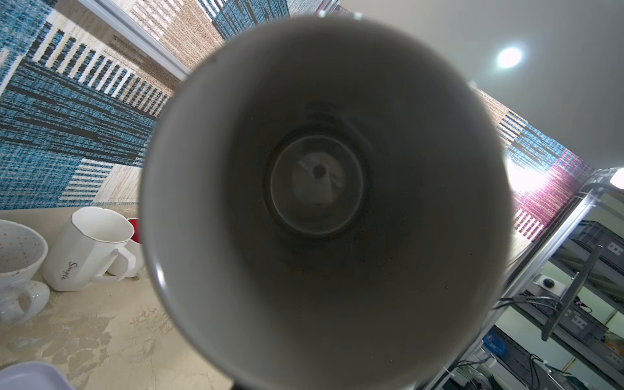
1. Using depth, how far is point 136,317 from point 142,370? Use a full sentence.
The distance separating point 136,317 and point 142,370 is roughly 87 millimeters.
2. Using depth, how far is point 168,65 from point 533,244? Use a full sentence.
The distance separating point 168,65 and point 533,244 is roughly 1117 millimeters.
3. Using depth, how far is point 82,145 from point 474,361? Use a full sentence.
The distance separating point 82,145 and point 474,361 is roughly 1176 millimeters.
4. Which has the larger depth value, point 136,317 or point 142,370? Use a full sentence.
Between point 136,317 and point 142,370, the object deeper in the scene is point 136,317.
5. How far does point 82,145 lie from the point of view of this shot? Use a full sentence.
The camera sees point 82,145 at a depth of 457 millimeters.
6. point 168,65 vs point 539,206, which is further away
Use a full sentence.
Measured from the camera, the farther of point 168,65 and point 539,206 is point 539,206.
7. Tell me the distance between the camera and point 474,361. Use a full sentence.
The photo places point 474,361 at a depth of 675 millimeters.
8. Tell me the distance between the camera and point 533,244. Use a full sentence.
The distance from the camera to point 533,244 comes out to 694 millimeters.
